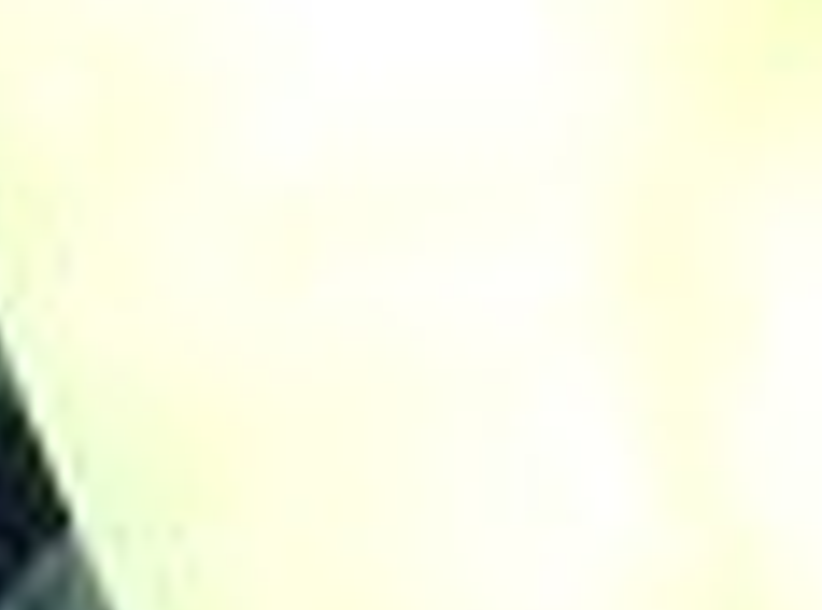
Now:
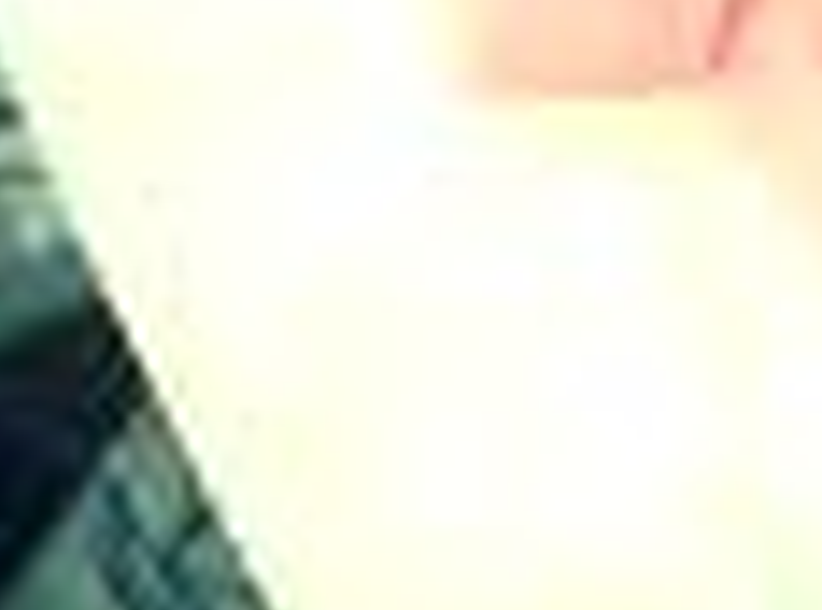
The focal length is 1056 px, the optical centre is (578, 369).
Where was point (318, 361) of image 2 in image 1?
[183, 412]
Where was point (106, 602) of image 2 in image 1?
out of view
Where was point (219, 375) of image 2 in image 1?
[92, 429]
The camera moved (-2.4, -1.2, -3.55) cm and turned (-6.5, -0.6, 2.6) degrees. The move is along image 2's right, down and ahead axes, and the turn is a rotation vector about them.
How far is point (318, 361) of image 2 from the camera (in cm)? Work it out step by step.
Same point in image 1: (183, 412)
Lens distortion: too large to triangulate
Estimated depth: about 29.7 cm
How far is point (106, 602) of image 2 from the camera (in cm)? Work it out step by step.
Same point in image 1: out of view, so can't triangulate
Estimated depth: about 103.1 cm
